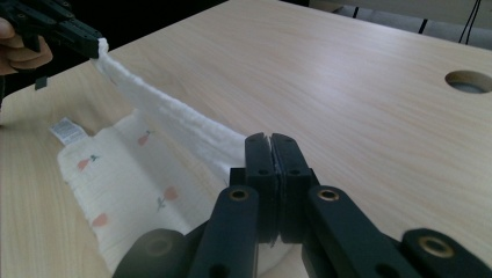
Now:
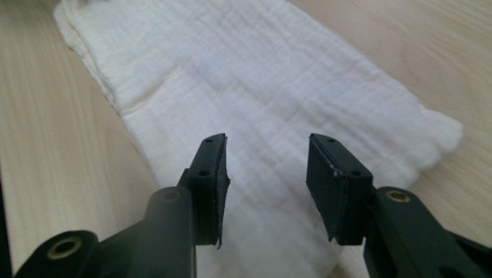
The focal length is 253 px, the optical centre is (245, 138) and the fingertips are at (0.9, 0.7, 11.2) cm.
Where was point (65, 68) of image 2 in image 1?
[59, 200]
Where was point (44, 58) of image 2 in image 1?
[45, 192]
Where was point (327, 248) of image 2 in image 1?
out of view
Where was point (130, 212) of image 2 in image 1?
out of view
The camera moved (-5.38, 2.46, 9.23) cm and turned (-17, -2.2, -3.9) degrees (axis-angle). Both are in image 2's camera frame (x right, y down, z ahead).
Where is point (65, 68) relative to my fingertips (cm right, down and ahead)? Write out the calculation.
In image 1: (59, 200)
Lens distortion: small
With the camera's turn undone = (59, 200) rotated by (17, 2.2, 3.9) degrees = (76, 111)
Shift in y = 111 - 68 = 43 px
Pixels from centre = 111 - 138 = -27 px
Depth = (focal length × move down - pixels from centre × move ahead) / shift = (253 × 2.46 - (-27) × 9.23) / 43 = (622.38 - (-249.21)) / 43 = 871.59 / 43 = 20.3 cm
Right of the camera ≈ -14.6 cm
Down from the camera ≈ -5.7 cm
Offset = (right, down, depth) - fingertips = (-14.6, -5.7, 20.3) - (0.9, 0.7, 11.2) = (-15.5, -6.4, 9.1) cm
Between the fingers? no
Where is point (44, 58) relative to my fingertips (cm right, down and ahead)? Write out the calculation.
In image 1: (45, 192)
Lens distortion: small
With the camera's turn undone = (45, 192) rotated by (17, 2.2, 3.9) degrees = (62, 103)
Shift in y = 103 - 58 = 45 px
Pixels from centre = 103 - 138 = -35 px
Depth = (focal length × move down - pixels from centre × move ahead) / shift = (253 × 2.46 - (-35) × 9.23) / 45 = (622.38 - (-323.05)) / 45 = 945.43 / 45 = 21.0 cm
Right of the camera ≈ -16.9 cm
Down from the camera ≈ -6.7 cm
Offset = (right, down, depth) - fingertips = (-16.9, -6.7, 21.0) - (0.9, 0.7, 11.2) = (-17.8, -7.4, 9.8) cm
Between the fingers? no
